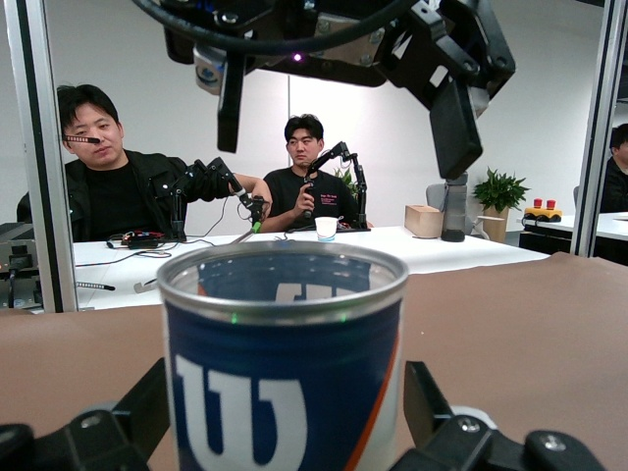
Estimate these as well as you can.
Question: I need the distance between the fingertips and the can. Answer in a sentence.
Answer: The can is 8.3 cm away.

